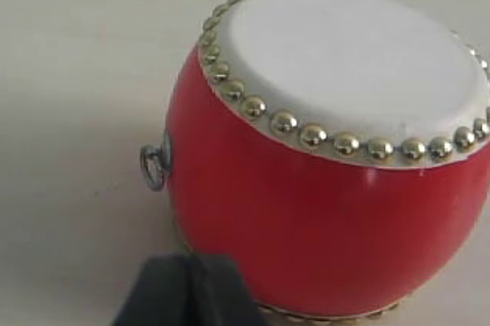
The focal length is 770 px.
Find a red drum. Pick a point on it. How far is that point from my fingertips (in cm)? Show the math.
Where the fingertips would meet: pixel (190, 311), depth ≈ 12.0 cm
Red drum: pixel (323, 158), depth ≈ 26.9 cm
Forward = object depth − fingertip depth = 26.9 − 12.0 = 14.9 cm
Right of the fingertips ≈ 4.9 cm
Down from the fingertips ≈ -1.4 cm
Straight-line distance = √(forward² + right² + down²) = √(14.9² + 4.9² + (-1.4)²) = 15.7 cm
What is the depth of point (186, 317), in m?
0.096
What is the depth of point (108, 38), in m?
0.489
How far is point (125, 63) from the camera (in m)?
0.469
